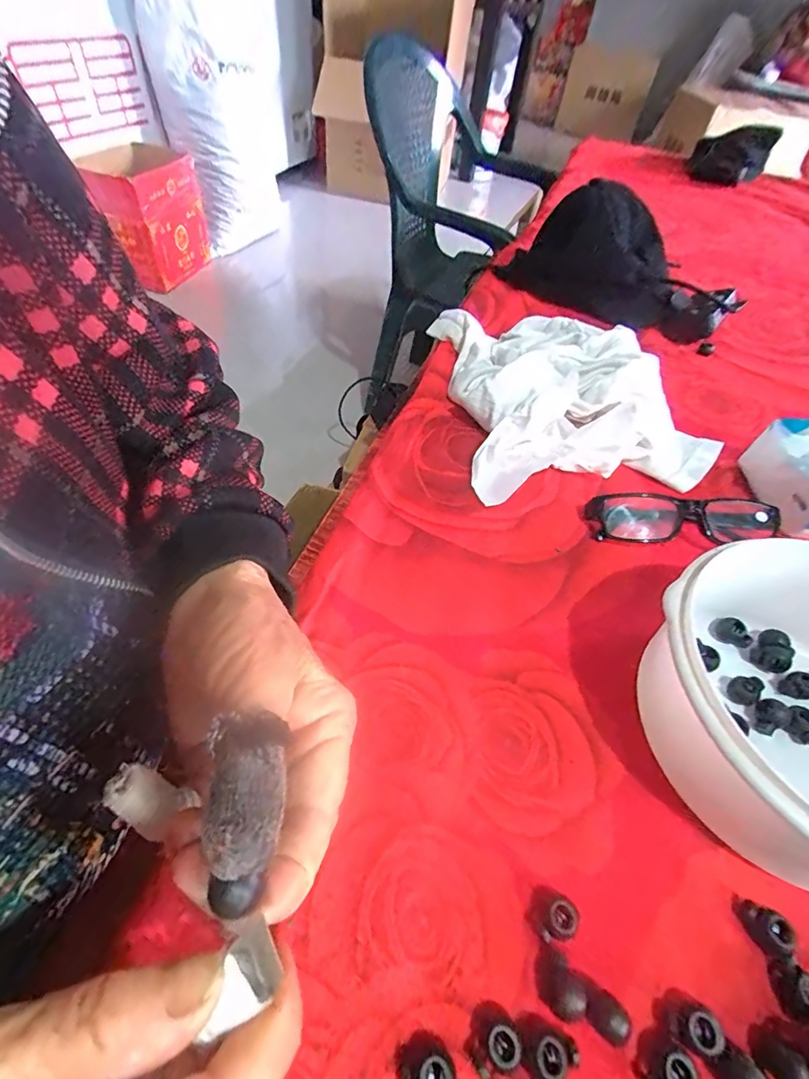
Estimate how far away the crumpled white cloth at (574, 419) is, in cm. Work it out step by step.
Opposite edges: (429, 330), (721, 449)
Actual size ~ 29.3 cm
Size in the image = sqrt((721 - 429)**2 + (449 - 330)**2) = 315 px
Focal length ~ 480 px
Distance = focal length * actual size / size in the image = 480 * 29.3 / 315 = 44.6 cm
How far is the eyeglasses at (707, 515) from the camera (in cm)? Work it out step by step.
Opposite edges: (583, 517), (780, 517)
Actual size ~ 14.6 cm
Size in the image = 780 - 583 = 197 px
Distance = focal length * actual size / size in the image = 480 * 14.6 / 197 = 35.6 cm
